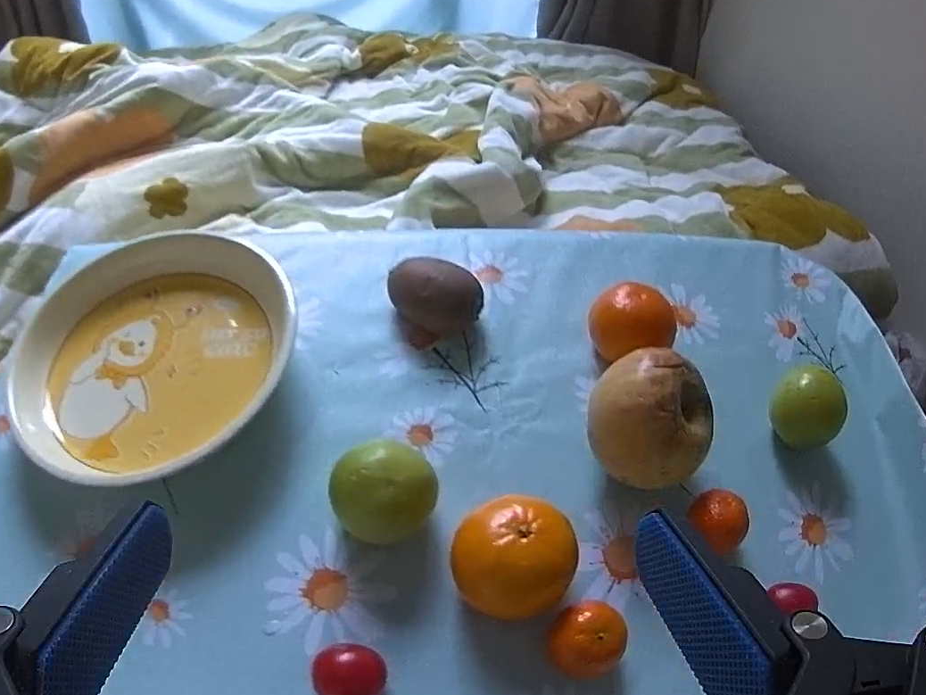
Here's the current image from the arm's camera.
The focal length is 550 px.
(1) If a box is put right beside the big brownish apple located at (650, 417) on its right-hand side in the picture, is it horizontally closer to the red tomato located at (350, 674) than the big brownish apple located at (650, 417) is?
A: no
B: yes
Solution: A: no
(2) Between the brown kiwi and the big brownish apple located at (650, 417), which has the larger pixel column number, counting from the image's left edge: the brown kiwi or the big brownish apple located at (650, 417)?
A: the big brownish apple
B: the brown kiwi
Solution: A: the big brownish apple
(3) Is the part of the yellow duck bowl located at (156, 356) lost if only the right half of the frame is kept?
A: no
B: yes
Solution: B: yes
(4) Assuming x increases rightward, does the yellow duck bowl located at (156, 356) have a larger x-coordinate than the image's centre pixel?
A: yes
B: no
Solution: B: no
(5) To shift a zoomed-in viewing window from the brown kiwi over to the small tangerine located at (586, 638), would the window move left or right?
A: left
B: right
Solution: B: right
